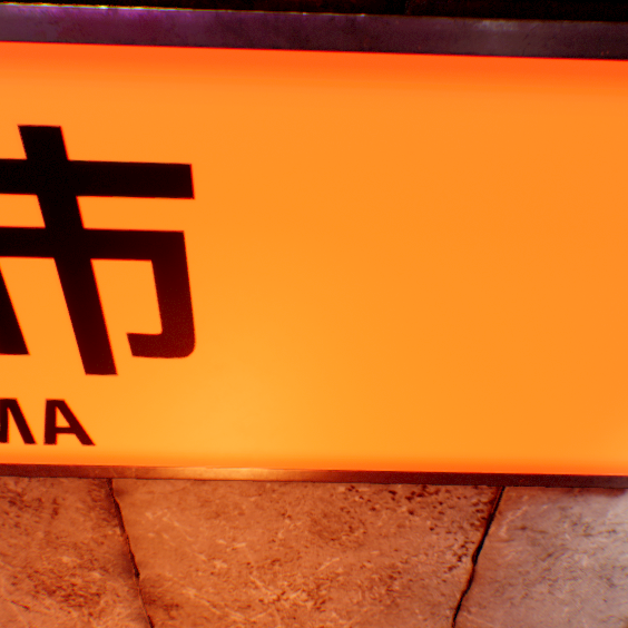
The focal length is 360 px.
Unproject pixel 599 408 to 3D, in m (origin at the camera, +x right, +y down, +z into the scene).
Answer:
(1.14, 0.38, 1.47)

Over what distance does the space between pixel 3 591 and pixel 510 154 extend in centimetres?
351

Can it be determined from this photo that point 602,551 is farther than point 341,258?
Yes

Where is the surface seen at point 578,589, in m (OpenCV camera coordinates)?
(1.63, 1.70, 2.27)

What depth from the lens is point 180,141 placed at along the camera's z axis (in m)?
1.01

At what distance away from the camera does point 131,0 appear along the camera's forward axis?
957 millimetres

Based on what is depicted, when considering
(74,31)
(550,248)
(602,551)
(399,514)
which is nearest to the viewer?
(74,31)

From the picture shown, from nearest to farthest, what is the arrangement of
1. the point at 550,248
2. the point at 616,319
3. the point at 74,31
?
the point at 74,31, the point at 550,248, the point at 616,319

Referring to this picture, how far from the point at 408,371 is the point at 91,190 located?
48.3 inches

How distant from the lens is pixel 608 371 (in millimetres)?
1396

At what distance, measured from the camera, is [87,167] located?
103cm

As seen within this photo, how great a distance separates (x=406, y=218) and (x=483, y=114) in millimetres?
337

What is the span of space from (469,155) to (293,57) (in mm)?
562

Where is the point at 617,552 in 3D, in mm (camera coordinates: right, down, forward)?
(1736, 1371, 2115)

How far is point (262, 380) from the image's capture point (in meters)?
1.36

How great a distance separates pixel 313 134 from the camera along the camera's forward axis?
102 cm

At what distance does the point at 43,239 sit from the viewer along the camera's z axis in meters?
1.11

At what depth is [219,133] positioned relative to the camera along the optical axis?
1.00m

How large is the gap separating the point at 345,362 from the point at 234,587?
185 cm

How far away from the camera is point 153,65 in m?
0.93

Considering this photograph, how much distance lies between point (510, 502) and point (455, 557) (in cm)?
52

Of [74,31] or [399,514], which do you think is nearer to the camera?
[74,31]

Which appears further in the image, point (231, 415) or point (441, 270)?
point (231, 415)
